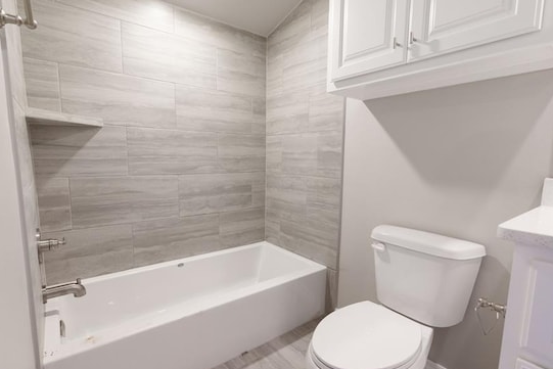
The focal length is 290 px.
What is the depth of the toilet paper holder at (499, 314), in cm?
132.6
